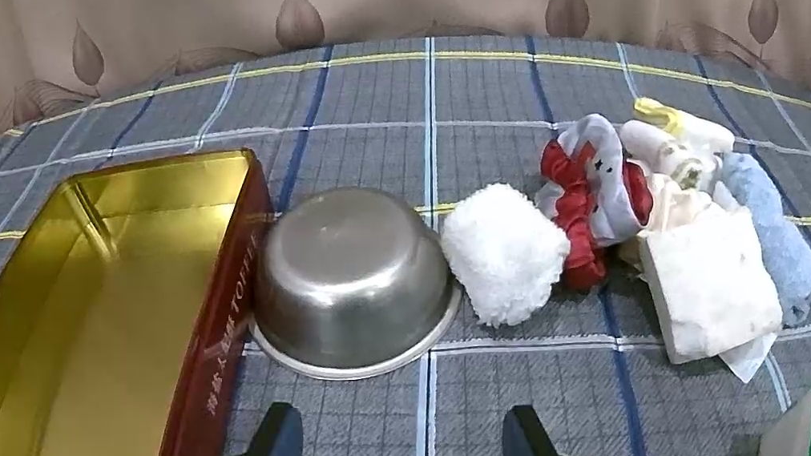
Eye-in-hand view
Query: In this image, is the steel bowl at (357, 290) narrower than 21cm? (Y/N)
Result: Y
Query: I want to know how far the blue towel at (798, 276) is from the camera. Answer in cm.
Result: About 21.6cm
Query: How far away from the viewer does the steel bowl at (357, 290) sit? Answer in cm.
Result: About 24.1cm
